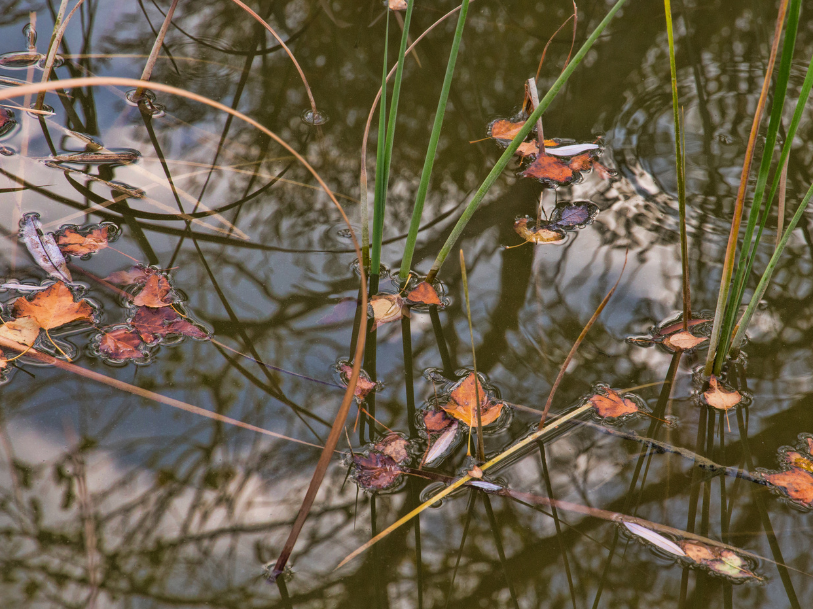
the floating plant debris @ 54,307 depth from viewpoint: 56 cm
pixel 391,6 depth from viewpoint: 79 cm
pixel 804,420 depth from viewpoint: 55 cm
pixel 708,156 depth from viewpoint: 69 cm
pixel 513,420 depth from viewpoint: 54 cm
